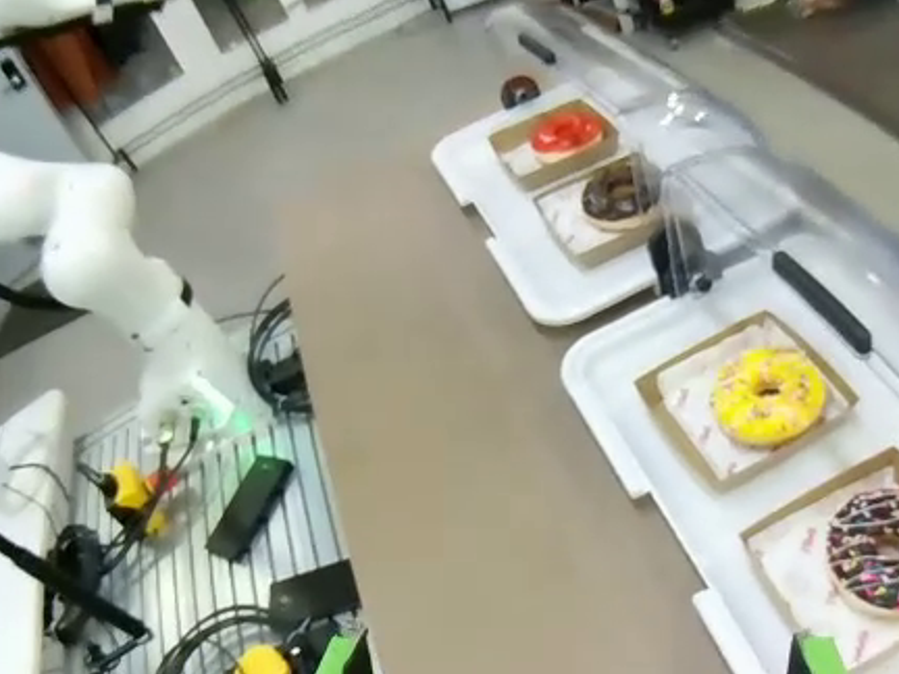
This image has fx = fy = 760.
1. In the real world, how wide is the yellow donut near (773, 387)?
92 millimetres
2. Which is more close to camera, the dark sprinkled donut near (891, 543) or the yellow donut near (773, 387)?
the dark sprinkled donut
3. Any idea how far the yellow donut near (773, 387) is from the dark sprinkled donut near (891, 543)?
180 millimetres
